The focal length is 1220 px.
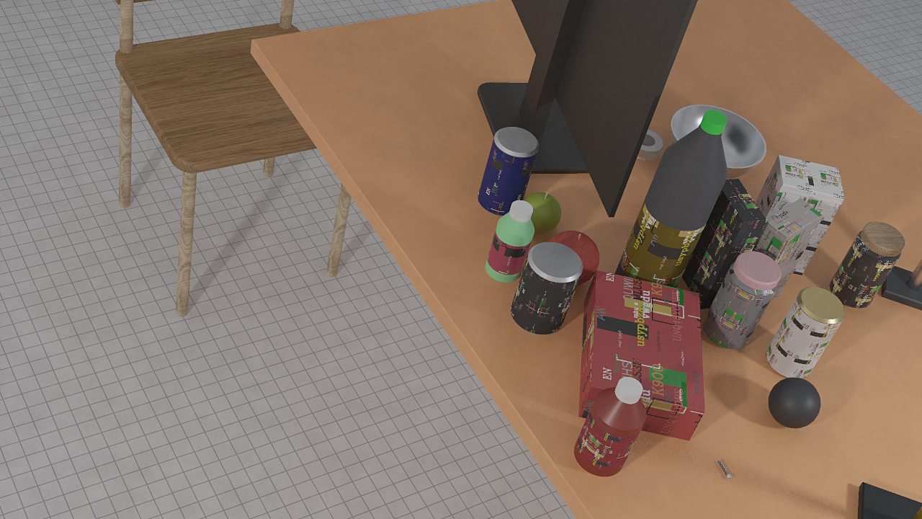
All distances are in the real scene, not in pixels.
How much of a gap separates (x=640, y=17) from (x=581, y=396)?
49.9 cm

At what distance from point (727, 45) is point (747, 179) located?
0.393 meters

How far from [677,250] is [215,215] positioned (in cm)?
165.1

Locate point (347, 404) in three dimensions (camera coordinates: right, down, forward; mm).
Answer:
(-250, 318, 2679)

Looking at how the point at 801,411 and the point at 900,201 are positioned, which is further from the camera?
the point at 900,201

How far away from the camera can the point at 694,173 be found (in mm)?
1549

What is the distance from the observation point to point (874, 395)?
168.2 centimetres

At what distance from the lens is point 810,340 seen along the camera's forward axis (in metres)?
1.614

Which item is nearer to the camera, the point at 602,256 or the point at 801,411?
the point at 801,411

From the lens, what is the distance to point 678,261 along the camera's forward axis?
165.0 centimetres

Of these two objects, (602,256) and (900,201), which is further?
(900,201)

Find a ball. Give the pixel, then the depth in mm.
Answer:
(794,402), 1563 mm

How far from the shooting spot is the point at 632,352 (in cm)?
156.1

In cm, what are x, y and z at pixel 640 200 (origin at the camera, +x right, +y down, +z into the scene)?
(27.8, -9.1, 188.4)

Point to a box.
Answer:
[645,349]

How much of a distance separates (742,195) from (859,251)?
0.220 m

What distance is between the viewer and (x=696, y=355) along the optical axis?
5.182 ft

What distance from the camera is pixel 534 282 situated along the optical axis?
157.6 cm

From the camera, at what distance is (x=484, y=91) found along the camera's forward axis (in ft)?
6.525
